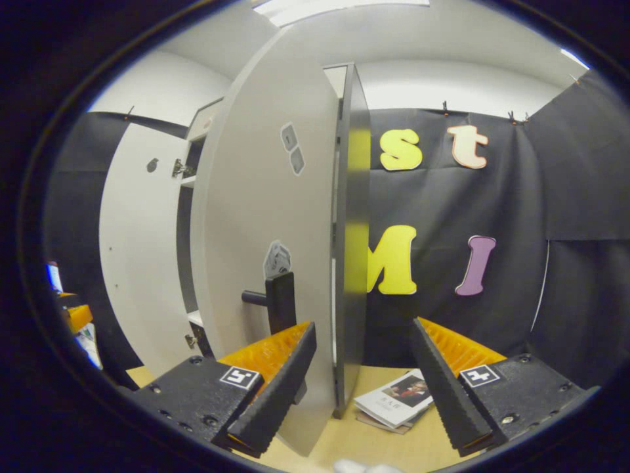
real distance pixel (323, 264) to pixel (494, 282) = 773 mm.
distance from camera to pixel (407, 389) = 428 mm.
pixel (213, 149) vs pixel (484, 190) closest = Pixel (213, 149).
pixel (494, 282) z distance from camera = 596 mm.
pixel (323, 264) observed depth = 306 mm.
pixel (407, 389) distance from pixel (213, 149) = 744 mm.
